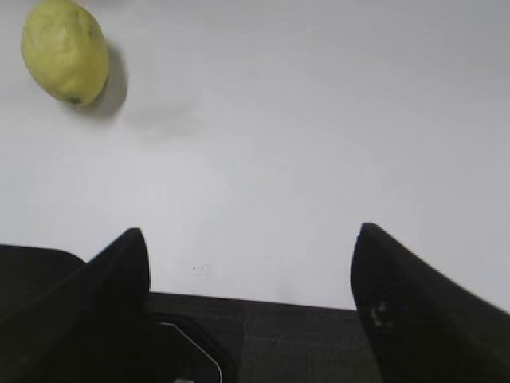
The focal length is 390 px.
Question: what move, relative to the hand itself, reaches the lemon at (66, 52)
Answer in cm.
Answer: Travel 14.3 centimeters left, 3.4 centimeters up and 22.9 centimeters forward.

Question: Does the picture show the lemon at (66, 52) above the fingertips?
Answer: Yes.

